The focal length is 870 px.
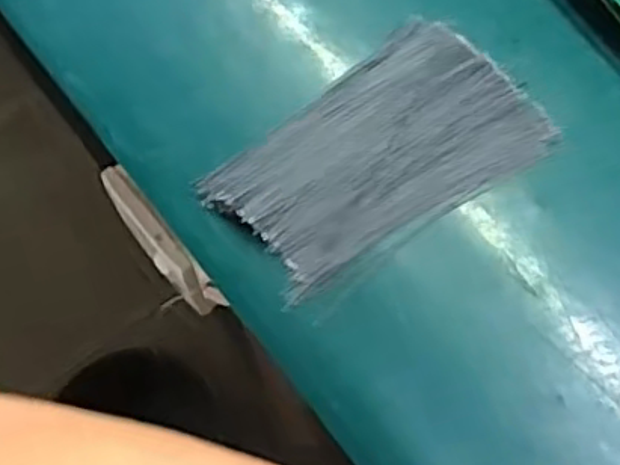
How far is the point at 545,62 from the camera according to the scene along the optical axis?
1.759 feet

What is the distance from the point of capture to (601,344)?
17.55 inches

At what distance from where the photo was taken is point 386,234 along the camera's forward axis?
476 millimetres

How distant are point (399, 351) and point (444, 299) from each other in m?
0.038

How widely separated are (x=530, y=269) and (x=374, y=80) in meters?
0.145

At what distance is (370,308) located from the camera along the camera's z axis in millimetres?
465

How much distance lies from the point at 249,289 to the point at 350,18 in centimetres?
19.2

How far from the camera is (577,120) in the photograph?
20.27 inches

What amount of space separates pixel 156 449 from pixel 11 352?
3.465 ft

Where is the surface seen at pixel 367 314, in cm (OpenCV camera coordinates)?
(3.2, 4.4, 46.4)

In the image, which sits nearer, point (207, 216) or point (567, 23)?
point (207, 216)

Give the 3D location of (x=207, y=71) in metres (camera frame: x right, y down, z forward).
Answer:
(-0.059, -0.096, 0.528)

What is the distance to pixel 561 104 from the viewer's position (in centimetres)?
52.0

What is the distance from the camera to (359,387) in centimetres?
45.0

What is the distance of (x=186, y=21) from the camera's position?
0.540 m

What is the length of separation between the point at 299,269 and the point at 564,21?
9.50 inches

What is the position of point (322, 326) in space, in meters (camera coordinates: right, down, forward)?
(0.008, 0.050, 0.461)

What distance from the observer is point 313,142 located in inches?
19.56

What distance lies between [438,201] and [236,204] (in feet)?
0.368
